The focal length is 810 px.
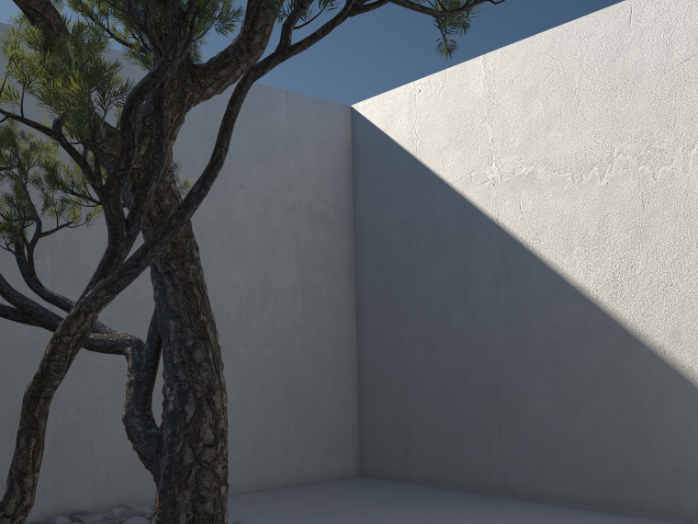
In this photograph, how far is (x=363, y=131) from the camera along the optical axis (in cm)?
609

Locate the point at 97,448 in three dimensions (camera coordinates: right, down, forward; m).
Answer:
(-1.45, 1.07, 4.57)

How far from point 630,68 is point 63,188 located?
3.45 m

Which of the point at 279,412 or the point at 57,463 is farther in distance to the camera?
the point at 279,412

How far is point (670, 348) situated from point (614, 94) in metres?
1.41

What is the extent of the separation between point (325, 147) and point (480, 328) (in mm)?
1811

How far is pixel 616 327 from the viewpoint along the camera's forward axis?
4465 mm

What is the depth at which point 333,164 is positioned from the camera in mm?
6035

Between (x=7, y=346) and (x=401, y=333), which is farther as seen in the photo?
(x=401, y=333)

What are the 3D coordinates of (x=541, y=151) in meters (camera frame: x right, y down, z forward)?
(1.13, -0.65, 4.91)

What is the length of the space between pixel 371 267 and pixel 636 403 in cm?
221

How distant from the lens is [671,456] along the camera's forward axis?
4183 mm

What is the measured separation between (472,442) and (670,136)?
7.02 feet

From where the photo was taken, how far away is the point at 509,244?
16.5 ft

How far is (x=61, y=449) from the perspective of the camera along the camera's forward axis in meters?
4.43

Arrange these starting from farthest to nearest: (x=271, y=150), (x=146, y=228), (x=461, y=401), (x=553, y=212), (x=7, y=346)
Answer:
(x=271, y=150) → (x=461, y=401) → (x=553, y=212) → (x=7, y=346) → (x=146, y=228)

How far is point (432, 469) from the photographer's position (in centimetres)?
537

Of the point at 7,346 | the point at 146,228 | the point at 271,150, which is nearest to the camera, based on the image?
the point at 146,228

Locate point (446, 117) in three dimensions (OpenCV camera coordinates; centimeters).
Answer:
(64, -95, 548)

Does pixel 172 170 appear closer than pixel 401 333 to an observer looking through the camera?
Yes

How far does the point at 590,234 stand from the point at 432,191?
1.24 meters

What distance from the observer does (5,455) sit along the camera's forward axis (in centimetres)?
423

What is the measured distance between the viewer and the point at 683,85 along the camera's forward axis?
4.30 m
